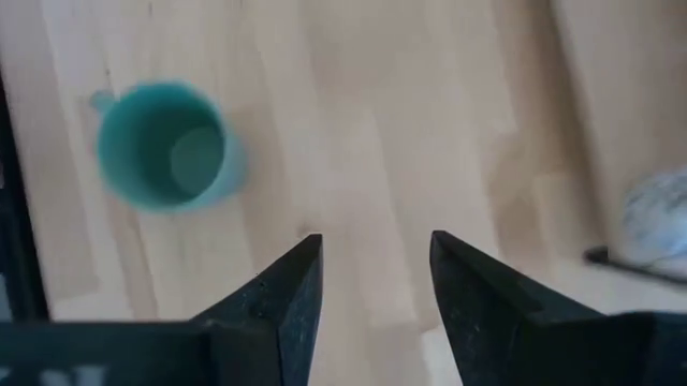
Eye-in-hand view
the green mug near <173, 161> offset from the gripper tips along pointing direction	0.213 metres.
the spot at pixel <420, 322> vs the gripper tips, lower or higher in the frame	Lower.
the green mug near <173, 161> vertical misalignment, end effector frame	Down 0.028 metres.
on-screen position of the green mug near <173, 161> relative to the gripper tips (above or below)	Above.
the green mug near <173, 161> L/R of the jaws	Left.
